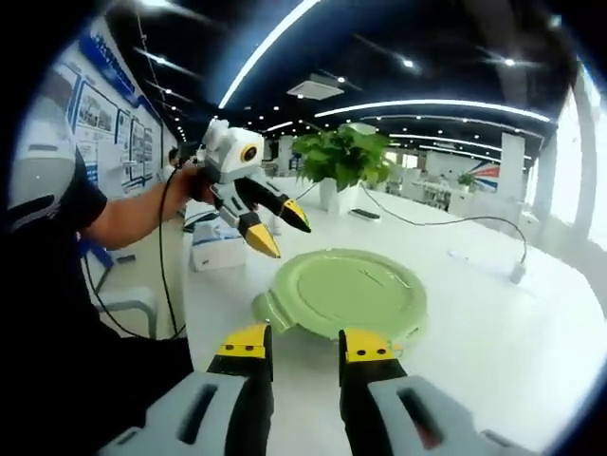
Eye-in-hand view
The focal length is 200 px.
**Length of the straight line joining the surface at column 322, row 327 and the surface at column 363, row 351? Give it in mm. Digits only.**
68

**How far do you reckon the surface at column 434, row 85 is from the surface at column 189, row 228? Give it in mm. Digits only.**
4330

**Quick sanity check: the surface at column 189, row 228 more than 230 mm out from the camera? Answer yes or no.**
Yes

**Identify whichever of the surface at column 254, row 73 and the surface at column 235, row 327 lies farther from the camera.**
surface at column 254, row 73

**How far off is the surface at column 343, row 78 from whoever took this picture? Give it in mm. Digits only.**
3074

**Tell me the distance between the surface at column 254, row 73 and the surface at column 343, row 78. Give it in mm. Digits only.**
1789

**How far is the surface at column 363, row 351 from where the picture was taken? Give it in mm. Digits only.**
80

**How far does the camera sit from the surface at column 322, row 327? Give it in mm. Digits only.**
143

